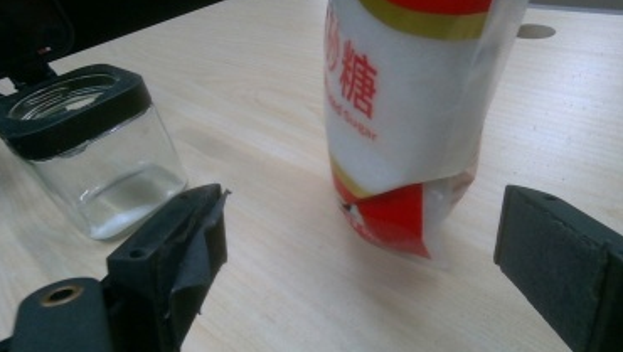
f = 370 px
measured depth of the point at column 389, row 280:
0.182m
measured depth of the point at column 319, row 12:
0.588m
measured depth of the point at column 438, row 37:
0.102m
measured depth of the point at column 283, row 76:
0.409m
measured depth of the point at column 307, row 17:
0.574m
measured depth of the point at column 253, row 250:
0.213m
